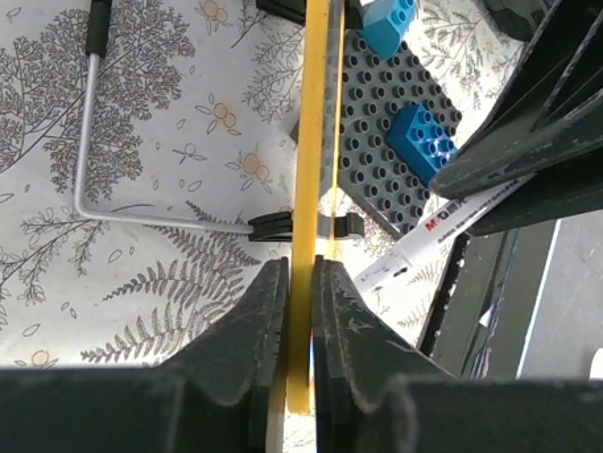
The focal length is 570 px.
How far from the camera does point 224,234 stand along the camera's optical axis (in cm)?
33.5

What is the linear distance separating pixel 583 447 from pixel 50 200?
0.279 m

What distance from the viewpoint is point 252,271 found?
1.138 feet

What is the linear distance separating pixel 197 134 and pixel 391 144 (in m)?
0.150

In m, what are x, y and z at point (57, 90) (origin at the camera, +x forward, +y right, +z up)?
(0.276, -0.119, 0.067)

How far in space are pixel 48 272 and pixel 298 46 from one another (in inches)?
8.27

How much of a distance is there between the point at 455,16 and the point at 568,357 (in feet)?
1.191

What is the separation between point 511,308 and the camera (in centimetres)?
51.9

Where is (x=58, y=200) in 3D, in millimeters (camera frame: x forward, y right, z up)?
(276, -118, 13)

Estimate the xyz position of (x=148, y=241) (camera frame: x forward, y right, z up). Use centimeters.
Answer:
(30.5, -8.1, -0.7)

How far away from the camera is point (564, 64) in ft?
0.568

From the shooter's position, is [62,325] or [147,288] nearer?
[62,325]

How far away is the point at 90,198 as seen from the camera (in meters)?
0.286

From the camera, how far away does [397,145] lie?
16.03 inches

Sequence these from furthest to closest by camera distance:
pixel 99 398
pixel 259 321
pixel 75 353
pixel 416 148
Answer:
pixel 416 148 > pixel 75 353 > pixel 259 321 > pixel 99 398

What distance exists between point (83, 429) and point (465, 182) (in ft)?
0.498

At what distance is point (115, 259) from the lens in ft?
0.964

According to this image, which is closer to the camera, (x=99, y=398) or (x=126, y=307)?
(x=99, y=398)

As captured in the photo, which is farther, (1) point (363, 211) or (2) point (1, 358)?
(1) point (363, 211)

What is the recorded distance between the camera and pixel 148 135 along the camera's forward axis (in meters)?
0.306

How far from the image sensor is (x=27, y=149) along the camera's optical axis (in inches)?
10.53

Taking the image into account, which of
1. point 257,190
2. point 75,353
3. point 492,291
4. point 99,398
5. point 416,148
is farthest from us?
point 492,291

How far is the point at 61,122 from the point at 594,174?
23.6 cm
